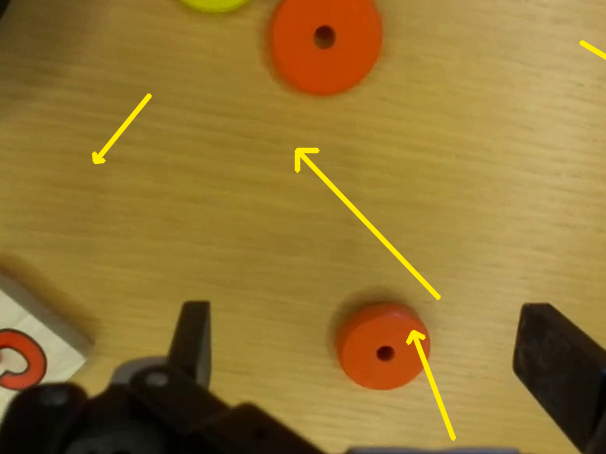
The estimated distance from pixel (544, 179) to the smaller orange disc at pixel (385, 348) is 9.0 cm.
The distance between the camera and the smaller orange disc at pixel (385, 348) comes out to 23.9 cm.
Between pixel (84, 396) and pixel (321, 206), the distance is 13.2 cm.
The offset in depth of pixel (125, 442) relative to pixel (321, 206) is -11.3 cm.
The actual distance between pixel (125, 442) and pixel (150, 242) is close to 11.9 cm.
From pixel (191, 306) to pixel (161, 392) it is 4.0 cm.
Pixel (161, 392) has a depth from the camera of 10.7 cm.
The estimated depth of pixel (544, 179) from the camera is 22.5 cm.
